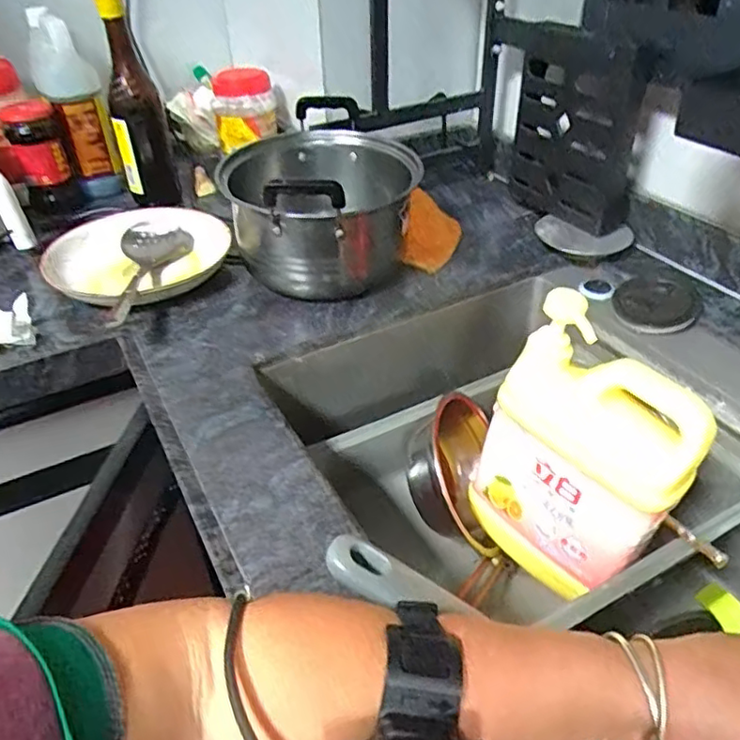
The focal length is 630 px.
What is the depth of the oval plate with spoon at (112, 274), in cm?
72.7
